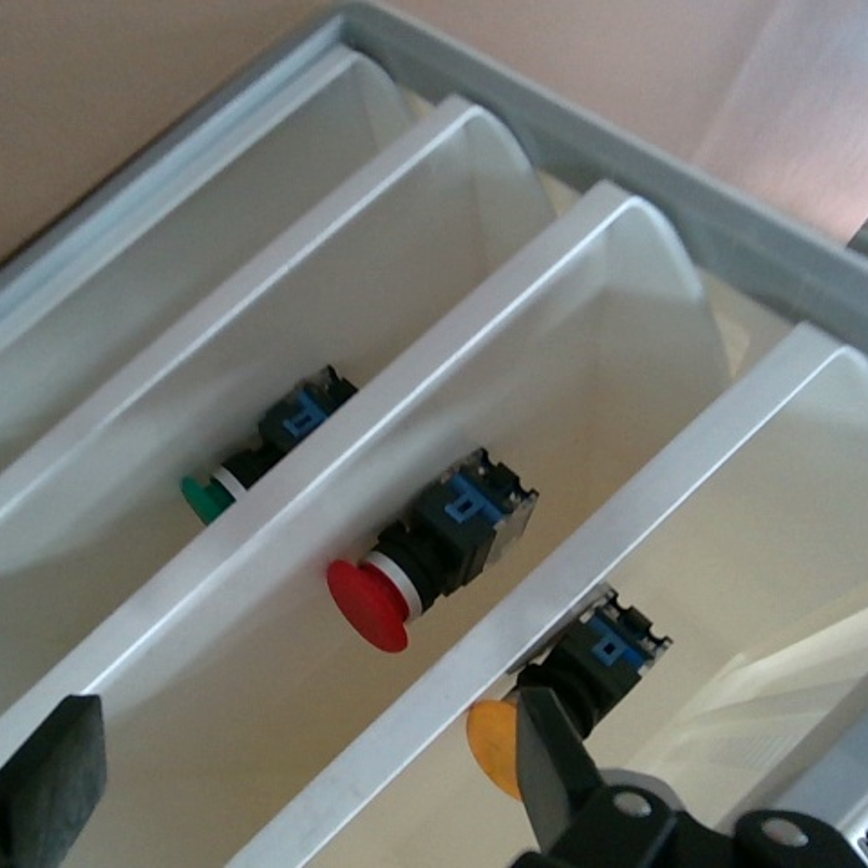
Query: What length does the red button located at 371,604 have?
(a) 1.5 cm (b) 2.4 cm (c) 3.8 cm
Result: c
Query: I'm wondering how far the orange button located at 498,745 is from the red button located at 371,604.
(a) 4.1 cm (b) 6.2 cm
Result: b
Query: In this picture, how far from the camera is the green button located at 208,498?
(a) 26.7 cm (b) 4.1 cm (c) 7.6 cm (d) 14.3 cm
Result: a
